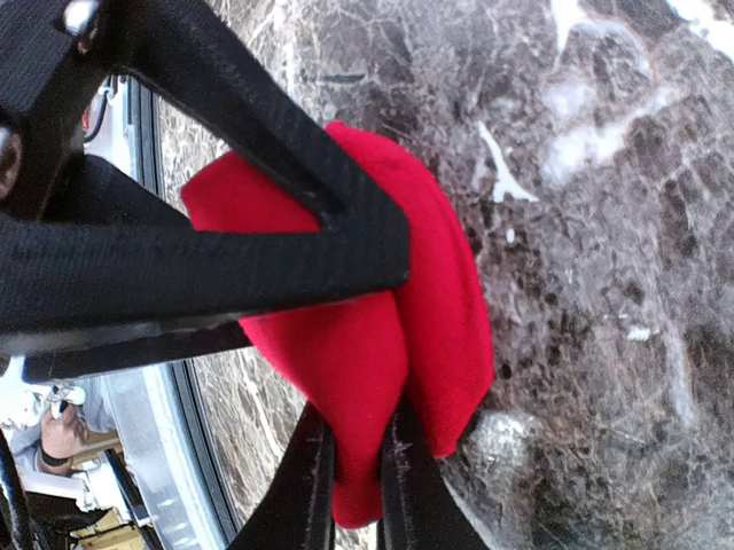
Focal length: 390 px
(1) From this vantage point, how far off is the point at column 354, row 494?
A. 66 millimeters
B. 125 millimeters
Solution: A
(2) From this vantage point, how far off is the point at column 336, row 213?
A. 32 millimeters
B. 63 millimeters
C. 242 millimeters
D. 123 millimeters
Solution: B
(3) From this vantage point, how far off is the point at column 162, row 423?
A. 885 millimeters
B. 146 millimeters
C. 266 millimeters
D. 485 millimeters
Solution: C
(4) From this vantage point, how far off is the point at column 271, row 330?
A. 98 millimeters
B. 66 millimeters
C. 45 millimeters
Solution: B
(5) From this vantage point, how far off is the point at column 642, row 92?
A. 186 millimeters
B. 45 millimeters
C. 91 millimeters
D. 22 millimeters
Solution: B
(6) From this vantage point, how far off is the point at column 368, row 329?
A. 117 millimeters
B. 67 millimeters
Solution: B
